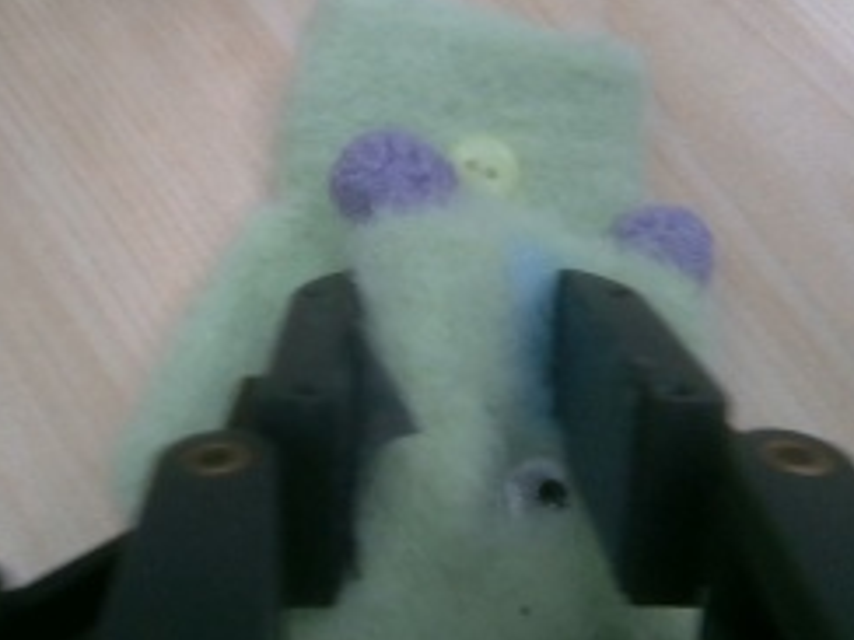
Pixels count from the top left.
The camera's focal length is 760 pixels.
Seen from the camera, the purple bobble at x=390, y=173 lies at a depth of 8.6 cm.
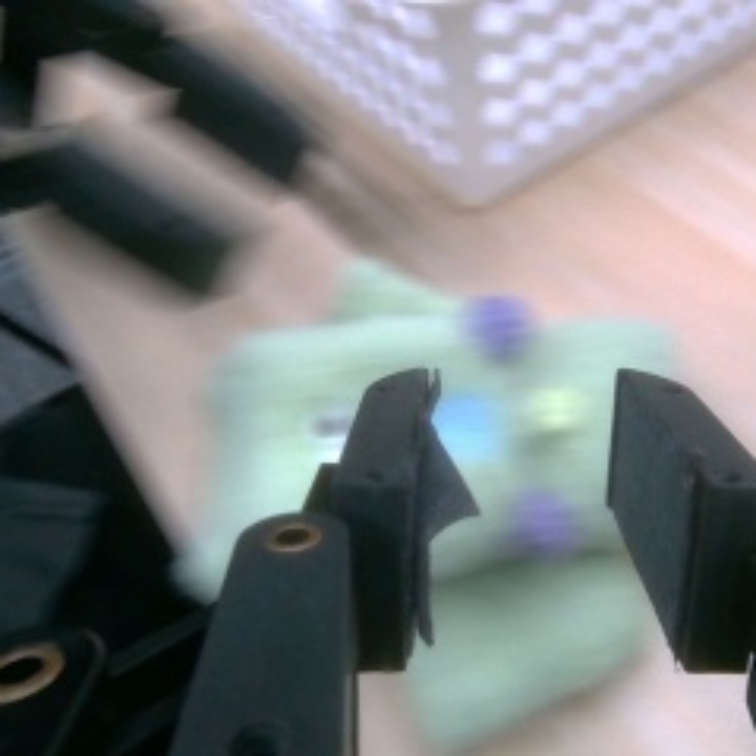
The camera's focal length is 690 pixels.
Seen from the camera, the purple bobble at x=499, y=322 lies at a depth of 15.7 cm.
